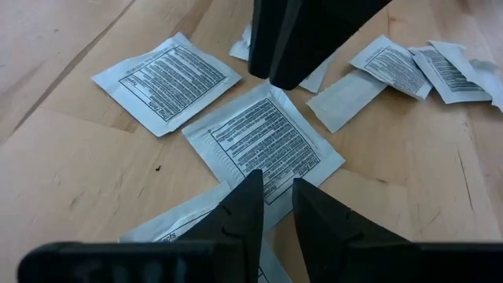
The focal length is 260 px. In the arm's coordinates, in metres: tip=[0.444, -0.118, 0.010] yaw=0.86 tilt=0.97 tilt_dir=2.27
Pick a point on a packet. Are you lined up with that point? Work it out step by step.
Packet: pixel (263, 141)
Going straight down, the gripper lands at: (277, 188)
Gap right in the image ≈ -0.006 m
Gap up in the image ≈ 0.022 m
Image right, in the arm's axes = (cos(yaw), sin(yaw)) = (cos(0.86), sin(0.86)) = (0.652, 0.758)
Image up, in the arm's axes = (-sin(yaw), cos(yaw)) = (-0.758, 0.652)
Move = gap right × image right + gap up × image up = -0.006 × (0.652, 0.758) + 0.022 × (-0.758, 0.652) = (-0.021, 0.010) m
Goal = tip + move = (0.444, -0.118) + (-0.021, 0.010) = (0.423, -0.108) m
Distance to move = √((-0.021)² + 0.010²) = 0.023 m
Lined up (within 0.02 m)? 0.023 ≥ 0.02, so no
